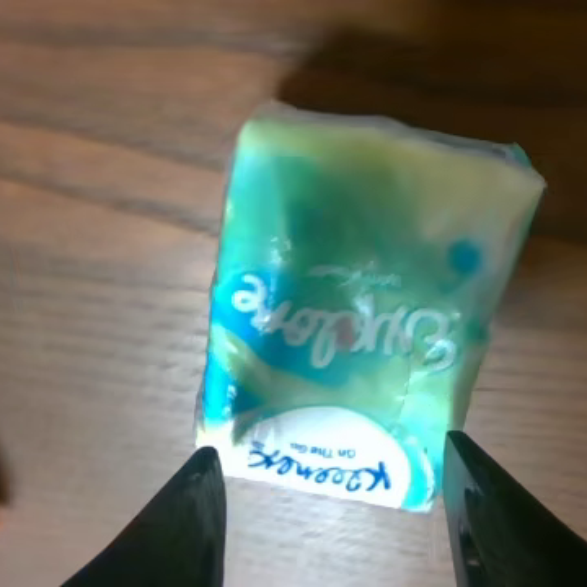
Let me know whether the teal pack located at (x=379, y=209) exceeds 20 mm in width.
yes

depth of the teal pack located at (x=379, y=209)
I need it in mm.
84

